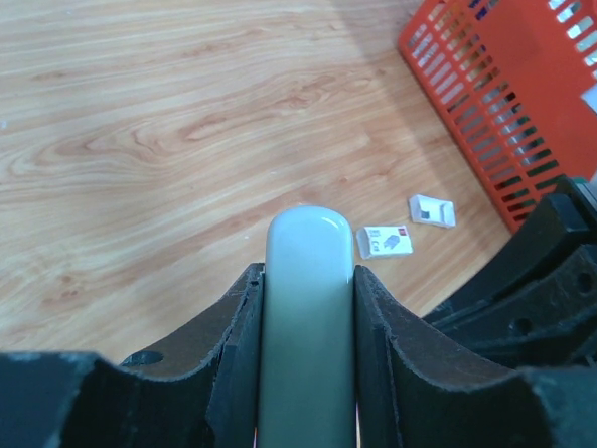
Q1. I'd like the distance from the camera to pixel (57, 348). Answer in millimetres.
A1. 305 millimetres

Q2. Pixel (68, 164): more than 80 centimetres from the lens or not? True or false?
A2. False

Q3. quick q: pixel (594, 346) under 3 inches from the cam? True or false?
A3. False

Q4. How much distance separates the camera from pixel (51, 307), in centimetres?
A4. 31.1 centimetres

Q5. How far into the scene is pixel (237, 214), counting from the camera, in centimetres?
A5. 39.9 centimetres

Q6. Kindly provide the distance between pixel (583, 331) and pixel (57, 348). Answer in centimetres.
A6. 31.4 centimetres

